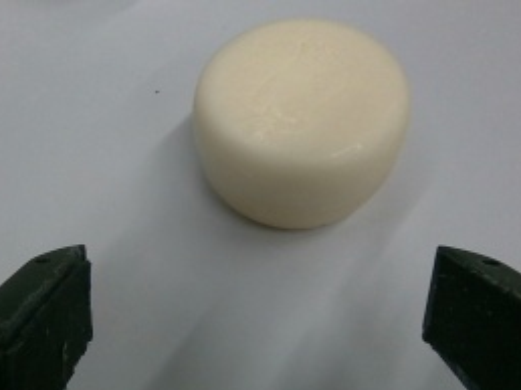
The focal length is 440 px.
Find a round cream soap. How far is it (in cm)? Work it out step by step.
Location: (303, 120)
Edges: (192, 124), (406, 124)
Apparent span = 406 - 192 = 214 px
True span ≈ 6.1 cm
Depth = focal length * true span / apparent span = 440 * 6.1 / 214 = 12.5 cm
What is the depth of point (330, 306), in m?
0.138
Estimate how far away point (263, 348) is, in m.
0.133
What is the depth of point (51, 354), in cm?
7.5
